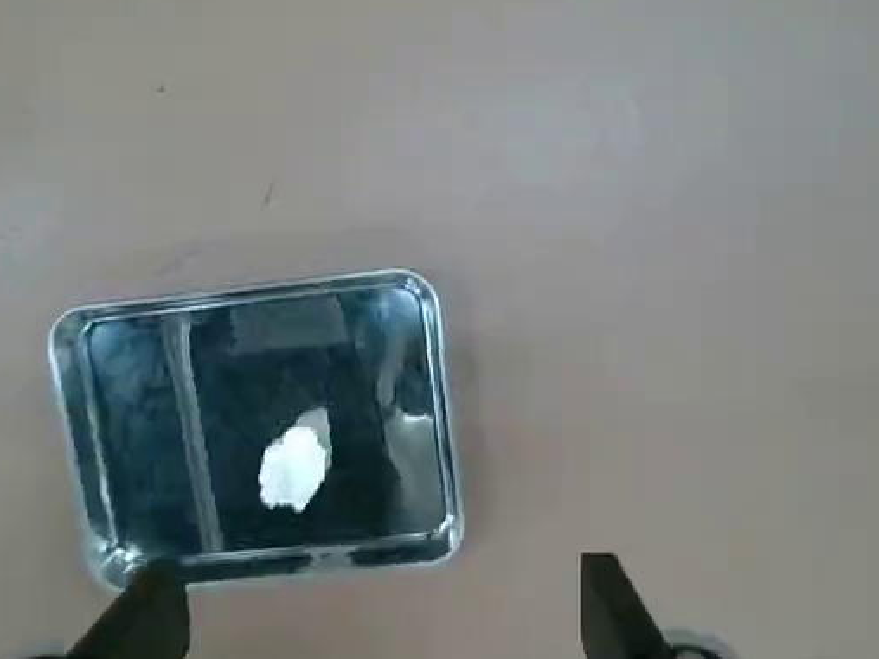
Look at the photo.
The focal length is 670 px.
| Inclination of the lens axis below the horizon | 83 degrees |
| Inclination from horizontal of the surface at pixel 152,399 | 1 degree |
